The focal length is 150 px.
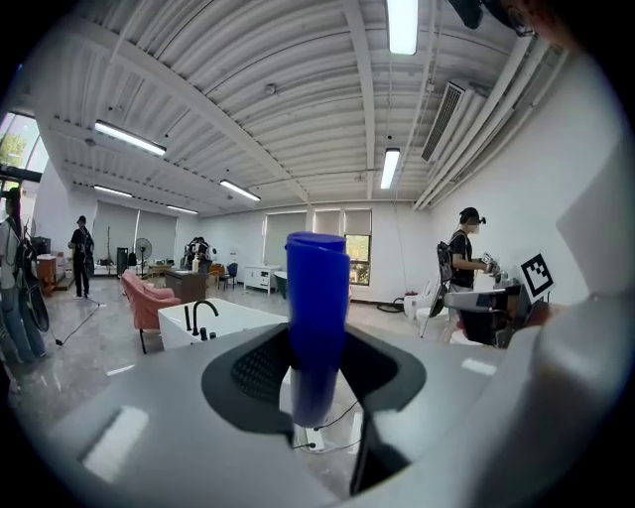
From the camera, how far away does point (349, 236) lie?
4.290 m

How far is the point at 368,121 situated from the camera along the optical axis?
1.348 m

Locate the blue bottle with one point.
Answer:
[318,297]

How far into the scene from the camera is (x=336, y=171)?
2867 millimetres

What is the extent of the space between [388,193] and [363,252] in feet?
5.725

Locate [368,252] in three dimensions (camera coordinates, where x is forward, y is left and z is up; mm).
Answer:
(4076, -1527, -33)

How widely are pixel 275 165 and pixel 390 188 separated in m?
2.827

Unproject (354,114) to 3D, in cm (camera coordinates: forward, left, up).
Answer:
(142.8, -49.6, 169.5)

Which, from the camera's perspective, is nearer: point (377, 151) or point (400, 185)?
point (377, 151)

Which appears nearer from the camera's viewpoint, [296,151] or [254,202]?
[296,151]

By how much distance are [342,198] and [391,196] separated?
1.310 m

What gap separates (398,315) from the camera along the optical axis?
293.6 cm

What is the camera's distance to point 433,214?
3.246 meters

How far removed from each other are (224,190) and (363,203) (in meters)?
3.963

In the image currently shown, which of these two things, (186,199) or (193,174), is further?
(186,199)

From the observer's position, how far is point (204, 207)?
452.4 centimetres

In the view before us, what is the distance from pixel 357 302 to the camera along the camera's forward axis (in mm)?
3955

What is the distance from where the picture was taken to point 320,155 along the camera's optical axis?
2362 mm
